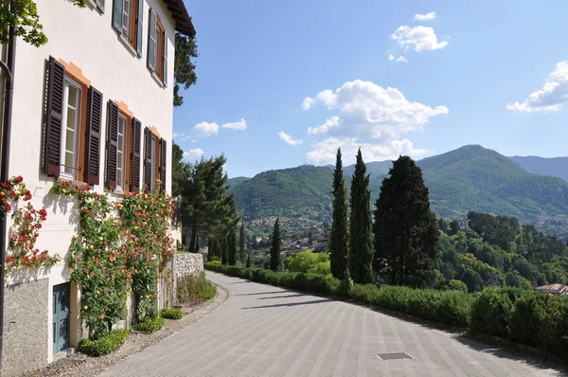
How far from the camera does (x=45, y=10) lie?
6.79 meters

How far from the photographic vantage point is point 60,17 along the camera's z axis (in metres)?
7.26

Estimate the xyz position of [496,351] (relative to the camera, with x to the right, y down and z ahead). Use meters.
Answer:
(4.66, 3.58, 9.12)

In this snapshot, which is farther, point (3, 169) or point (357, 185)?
point (357, 185)

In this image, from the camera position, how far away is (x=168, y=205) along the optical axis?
42.2 ft

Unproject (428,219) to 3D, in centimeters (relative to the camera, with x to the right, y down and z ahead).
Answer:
(1111, 237, 3200)

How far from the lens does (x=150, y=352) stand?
858 centimetres

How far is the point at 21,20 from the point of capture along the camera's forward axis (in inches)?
245

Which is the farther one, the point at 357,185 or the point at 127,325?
the point at 357,185

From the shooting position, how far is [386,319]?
1417 centimetres

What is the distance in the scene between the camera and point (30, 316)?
637 centimetres

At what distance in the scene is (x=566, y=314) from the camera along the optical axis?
7996 mm

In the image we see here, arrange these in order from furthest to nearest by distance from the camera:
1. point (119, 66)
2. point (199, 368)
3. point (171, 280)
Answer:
1. point (171, 280)
2. point (119, 66)
3. point (199, 368)

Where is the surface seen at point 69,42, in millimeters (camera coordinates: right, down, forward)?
(-3915, -2670, 7594)

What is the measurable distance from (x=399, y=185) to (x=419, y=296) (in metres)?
18.8

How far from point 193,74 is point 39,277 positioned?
21.2 m

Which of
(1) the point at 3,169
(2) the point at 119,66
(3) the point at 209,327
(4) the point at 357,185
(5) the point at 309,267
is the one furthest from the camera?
(5) the point at 309,267

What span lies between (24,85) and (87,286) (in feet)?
12.5

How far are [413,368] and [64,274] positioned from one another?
6.52 meters

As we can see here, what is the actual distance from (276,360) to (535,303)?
5.64 meters

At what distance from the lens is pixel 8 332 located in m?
5.81

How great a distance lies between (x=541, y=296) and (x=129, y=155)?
1022 centimetres

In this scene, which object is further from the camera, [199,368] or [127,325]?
[127,325]
